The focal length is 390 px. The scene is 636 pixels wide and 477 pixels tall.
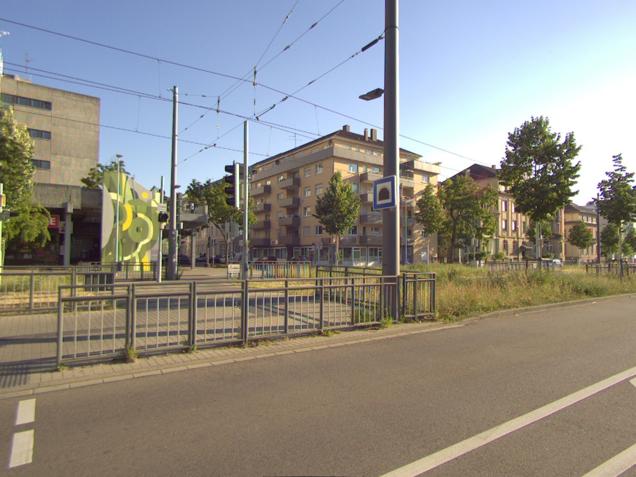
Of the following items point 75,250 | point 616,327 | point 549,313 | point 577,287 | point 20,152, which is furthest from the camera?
point 75,250

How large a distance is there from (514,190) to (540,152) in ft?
5.28

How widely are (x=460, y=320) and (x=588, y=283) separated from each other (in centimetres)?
826

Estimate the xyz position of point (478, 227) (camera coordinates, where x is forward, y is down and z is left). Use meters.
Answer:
(62.61, -1.70, -25.45)

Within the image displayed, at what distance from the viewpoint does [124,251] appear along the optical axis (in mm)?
33787

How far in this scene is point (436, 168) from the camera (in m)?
61.4

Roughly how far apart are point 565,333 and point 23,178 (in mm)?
18238

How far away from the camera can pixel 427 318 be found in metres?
8.15

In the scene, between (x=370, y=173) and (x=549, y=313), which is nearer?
(x=549, y=313)

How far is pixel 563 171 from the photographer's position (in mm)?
14300

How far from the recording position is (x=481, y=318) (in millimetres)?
8513

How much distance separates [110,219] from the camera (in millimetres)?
33219

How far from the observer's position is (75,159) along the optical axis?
4913 centimetres

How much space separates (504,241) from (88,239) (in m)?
70.9

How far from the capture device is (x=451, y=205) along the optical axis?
6001 centimetres

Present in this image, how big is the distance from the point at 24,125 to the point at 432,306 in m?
16.3

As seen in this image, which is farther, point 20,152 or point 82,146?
point 82,146

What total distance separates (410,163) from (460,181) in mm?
8459

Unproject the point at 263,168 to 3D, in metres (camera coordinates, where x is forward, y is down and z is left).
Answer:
(65.84, -11.26, 9.25)

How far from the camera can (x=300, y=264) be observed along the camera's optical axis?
80.3 ft

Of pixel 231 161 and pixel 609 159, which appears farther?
pixel 609 159

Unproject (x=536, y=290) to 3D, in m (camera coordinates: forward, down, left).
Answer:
(12.38, 1.56, -6.83)

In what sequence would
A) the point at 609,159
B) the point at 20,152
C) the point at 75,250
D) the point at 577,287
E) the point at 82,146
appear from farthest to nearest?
the point at 82,146, the point at 75,250, the point at 609,159, the point at 20,152, the point at 577,287
